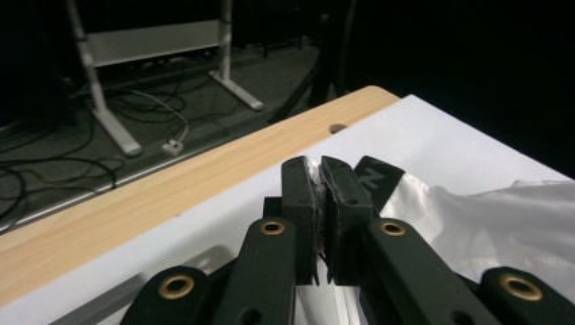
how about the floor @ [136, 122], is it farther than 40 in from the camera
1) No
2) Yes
2
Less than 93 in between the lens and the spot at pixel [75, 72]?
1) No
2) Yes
2
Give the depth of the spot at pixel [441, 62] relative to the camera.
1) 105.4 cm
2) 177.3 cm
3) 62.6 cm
1
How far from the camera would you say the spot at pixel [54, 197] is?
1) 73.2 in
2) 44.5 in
2
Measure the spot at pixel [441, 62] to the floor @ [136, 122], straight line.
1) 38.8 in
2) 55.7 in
2
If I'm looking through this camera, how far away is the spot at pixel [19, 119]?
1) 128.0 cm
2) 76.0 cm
1
